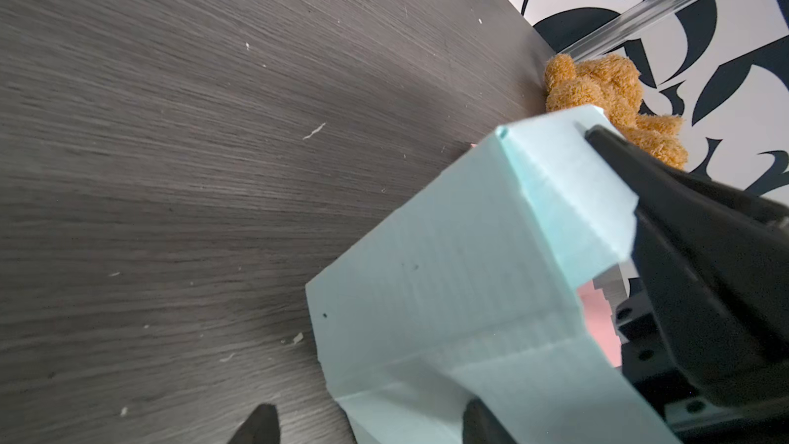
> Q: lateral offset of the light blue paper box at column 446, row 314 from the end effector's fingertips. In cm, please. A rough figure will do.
2 cm right.
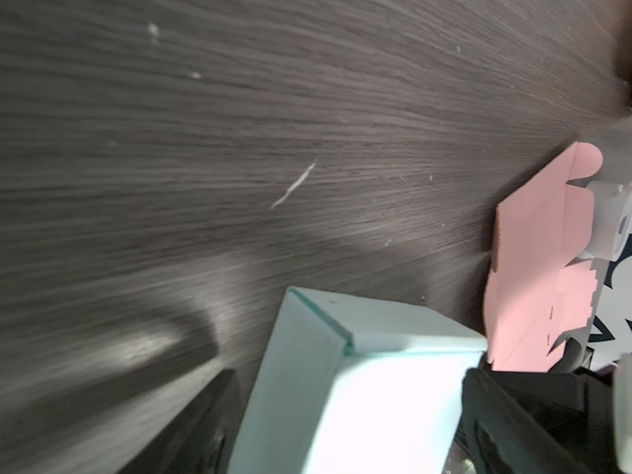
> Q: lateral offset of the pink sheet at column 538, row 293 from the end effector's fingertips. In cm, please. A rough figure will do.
21 cm right.
